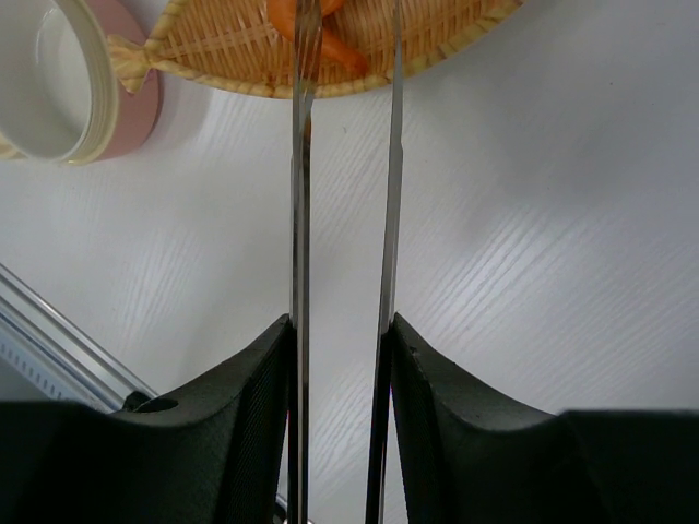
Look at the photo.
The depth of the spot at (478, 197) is 24.7 centimeters.
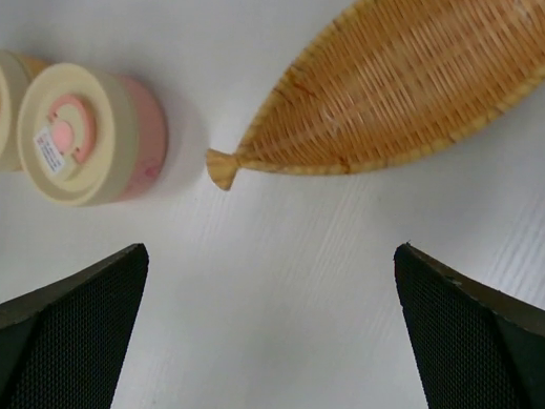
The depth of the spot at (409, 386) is 28.9 centimeters.
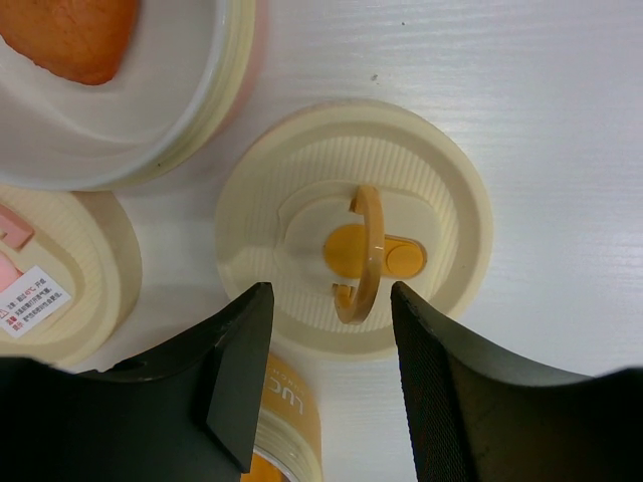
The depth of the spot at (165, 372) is 6.7 centimeters.
